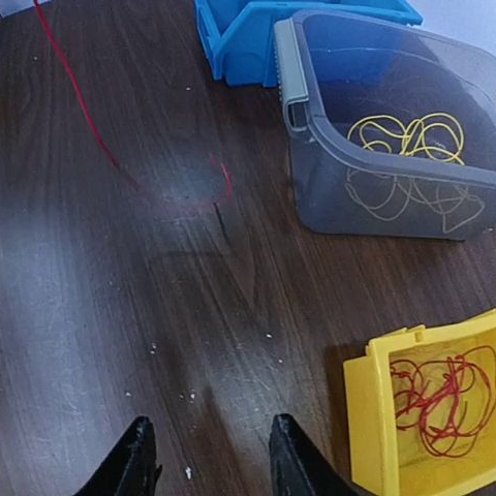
With respect to the gripper tips, the lateral displacement of the grey bin at x=350, y=67 is 132 mm to the right.
With respect to the gripper tips, the lateral displacement of the yellow bin at x=392, y=462 is 106 mm to the right.
With respect to the gripper tips, the lateral displacement of the blue bin at x=236, y=28 is 25 mm to the right.
From the lens, the yellow bin at x=392, y=462 is about 158 mm away.
The blue bin at x=236, y=28 sits 292 mm from the camera.
To bring the jaws onto the yellow bin at x=392, y=462 vertically in the wrist view, the gripper should travel 93 mm down.
